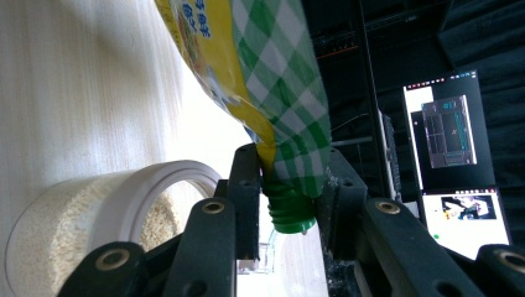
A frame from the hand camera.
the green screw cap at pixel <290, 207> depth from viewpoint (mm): 90
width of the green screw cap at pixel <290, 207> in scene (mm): 14
